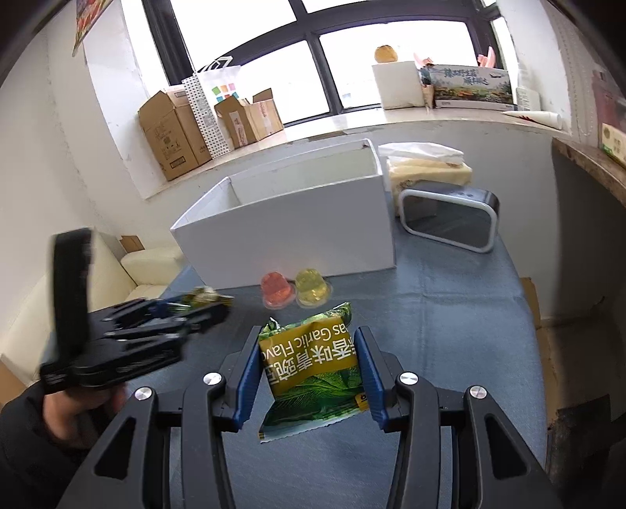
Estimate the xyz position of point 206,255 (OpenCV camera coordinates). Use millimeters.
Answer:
(-141, -22, 313)

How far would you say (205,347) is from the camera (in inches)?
10.76

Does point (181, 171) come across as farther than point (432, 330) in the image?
Yes

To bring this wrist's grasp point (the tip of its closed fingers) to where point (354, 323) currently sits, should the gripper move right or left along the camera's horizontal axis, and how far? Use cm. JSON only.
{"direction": "right", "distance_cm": 4.6}

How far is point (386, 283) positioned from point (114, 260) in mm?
1387

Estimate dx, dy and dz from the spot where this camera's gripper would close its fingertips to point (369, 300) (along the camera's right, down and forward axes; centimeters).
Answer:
(6.5, -0.4, 12.7)

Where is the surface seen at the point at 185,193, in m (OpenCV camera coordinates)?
(-0.421, -0.265, 0.721)

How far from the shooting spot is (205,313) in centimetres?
18.7

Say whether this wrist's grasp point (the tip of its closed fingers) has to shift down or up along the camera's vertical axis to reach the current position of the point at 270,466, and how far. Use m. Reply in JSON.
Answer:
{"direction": "down", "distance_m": 0.124}

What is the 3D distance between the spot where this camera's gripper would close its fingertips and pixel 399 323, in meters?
0.128

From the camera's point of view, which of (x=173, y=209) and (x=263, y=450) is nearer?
(x=263, y=450)

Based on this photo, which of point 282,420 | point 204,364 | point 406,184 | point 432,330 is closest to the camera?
point 282,420

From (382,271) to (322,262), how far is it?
0.074 meters

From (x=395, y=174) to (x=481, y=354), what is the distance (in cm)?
27.0

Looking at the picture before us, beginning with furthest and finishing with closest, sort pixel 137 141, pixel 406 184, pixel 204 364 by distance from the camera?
pixel 137 141 > pixel 406 184 > pixel 204 364

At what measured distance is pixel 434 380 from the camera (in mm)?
165

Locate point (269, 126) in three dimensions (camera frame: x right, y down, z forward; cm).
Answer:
(-15.7, -58.5, 84.2)

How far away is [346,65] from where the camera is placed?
2.411 feet

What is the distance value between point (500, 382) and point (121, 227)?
1.507 meters

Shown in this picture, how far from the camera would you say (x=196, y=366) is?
252 mm

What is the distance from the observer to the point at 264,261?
30.6 cm

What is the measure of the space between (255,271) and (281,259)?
0.149ft

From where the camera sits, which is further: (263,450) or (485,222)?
(485,222)

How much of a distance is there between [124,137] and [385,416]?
1.162 m

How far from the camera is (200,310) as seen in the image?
0.605ft

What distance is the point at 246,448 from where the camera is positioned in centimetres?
16.4

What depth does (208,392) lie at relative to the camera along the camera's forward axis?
0.067 m
